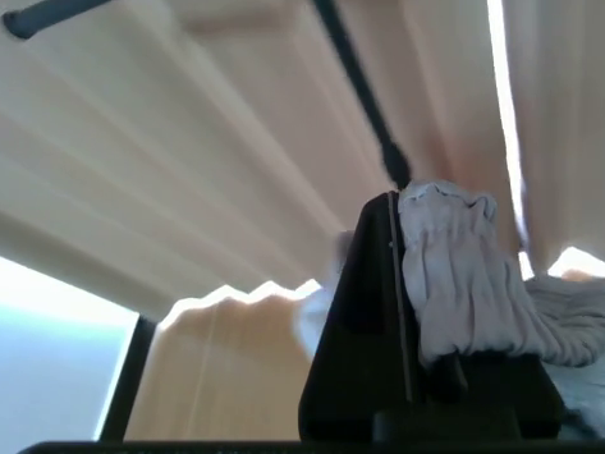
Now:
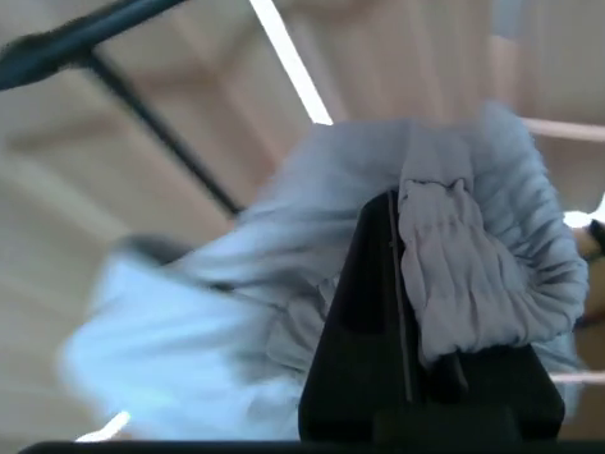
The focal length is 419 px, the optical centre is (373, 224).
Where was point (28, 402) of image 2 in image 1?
[154, 262]
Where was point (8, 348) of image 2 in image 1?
[147, 214]
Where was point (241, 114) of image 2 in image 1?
[412, 35]
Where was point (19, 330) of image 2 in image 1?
[158, 202]
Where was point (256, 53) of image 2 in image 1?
out of view
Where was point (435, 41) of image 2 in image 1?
out of view
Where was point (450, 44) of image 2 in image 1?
out of view
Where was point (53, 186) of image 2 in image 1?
[212, 75]
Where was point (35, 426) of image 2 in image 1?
[155, 282]
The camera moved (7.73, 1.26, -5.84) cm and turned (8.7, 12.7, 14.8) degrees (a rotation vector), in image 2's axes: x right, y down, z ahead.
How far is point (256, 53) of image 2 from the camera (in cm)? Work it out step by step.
Match in image 1: out of view, so can't triangulate
Estimated depth: about 57.8 cm
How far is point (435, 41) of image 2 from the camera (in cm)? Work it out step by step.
Match in image 1: out of view, so can't triangulate
Estimated depth: about 66.9 cm
